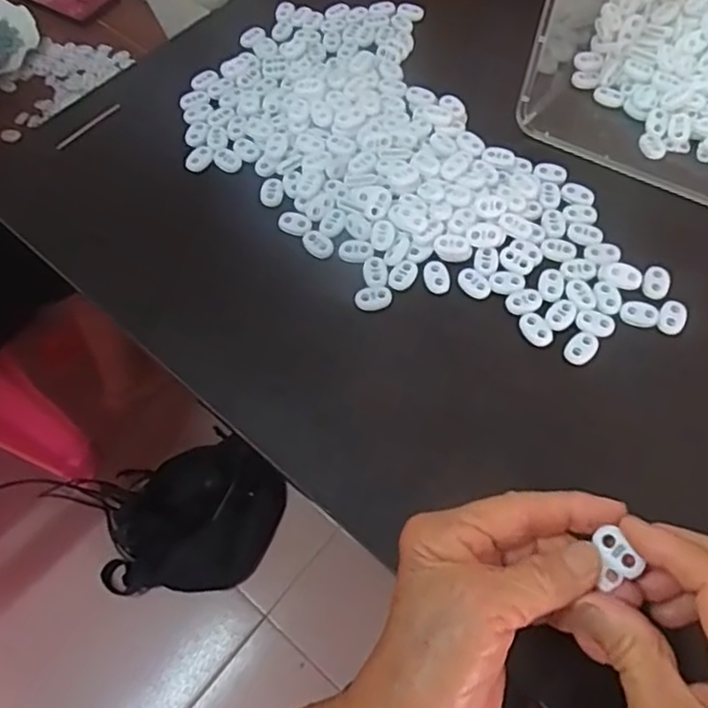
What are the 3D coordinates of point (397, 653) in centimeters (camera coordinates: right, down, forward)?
(1.7, 11.2, 25.7)

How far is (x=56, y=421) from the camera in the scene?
107.9 centimetres

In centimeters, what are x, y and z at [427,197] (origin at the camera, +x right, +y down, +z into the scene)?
(4.9, -10.5, 42.5)

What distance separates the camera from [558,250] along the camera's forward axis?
414mm

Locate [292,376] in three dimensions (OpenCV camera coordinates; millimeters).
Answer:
(-36, 12, 393)

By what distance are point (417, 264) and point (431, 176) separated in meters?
0.07

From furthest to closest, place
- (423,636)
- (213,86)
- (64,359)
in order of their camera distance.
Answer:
(64,359)
(213,86)
(423,636)

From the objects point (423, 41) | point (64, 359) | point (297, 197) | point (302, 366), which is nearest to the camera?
point (302, 366)

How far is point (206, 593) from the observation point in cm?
109.6

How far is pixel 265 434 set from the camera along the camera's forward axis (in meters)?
0.38

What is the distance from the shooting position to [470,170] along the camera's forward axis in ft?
1.42

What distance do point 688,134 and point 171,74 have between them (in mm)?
389

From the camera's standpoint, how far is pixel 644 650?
25.6cm

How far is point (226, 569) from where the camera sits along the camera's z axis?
1.09 m

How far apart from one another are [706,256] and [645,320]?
0.242 ft

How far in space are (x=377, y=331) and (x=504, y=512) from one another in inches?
6.12

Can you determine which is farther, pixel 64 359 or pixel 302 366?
pixel 64 359

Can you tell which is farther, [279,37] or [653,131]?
[279,37]

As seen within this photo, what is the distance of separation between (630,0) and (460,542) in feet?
1.39

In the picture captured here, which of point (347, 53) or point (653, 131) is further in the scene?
point (347, 53)

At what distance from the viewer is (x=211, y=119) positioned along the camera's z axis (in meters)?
0.48

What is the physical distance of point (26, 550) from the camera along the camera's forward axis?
3.785ft

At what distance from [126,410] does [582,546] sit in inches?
40.56
